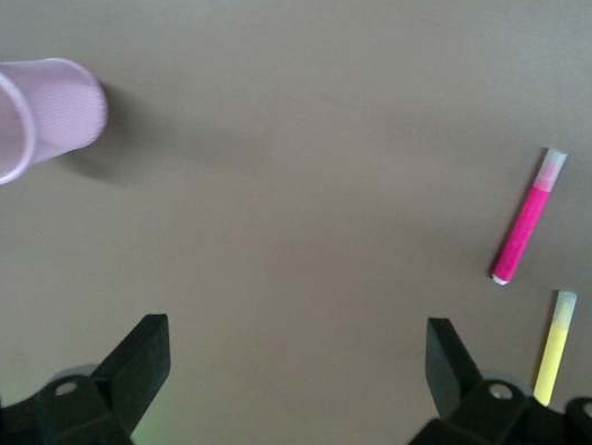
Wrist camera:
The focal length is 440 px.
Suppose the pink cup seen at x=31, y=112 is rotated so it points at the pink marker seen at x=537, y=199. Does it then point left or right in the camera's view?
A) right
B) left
A
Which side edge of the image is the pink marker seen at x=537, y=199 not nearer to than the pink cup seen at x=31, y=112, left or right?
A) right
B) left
B
